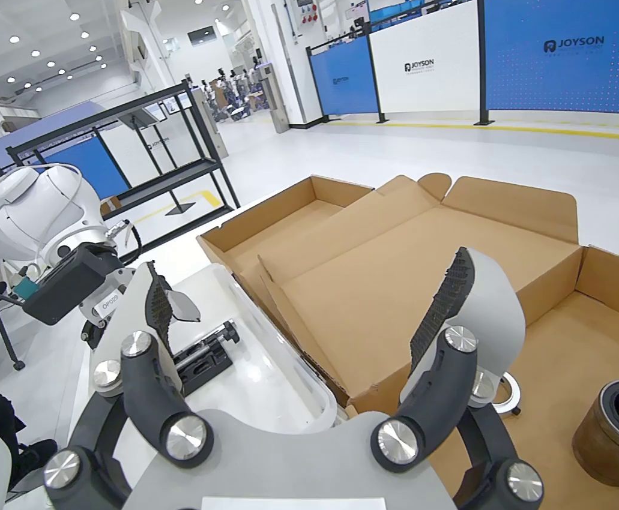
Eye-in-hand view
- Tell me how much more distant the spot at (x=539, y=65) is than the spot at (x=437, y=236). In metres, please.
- 1.68 m
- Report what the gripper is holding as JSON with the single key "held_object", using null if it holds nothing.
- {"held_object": null}
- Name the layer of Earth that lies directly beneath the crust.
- The mantle
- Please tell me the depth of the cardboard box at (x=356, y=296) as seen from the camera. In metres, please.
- 0.36 m
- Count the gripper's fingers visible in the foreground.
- The gripper has two fingers in the foreground.
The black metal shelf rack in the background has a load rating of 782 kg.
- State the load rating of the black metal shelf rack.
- The black metal shelf rack has a load rating of 782 kg.
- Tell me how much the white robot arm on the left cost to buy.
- The photo doesn't show what the robot arm cost, so I can't tell.
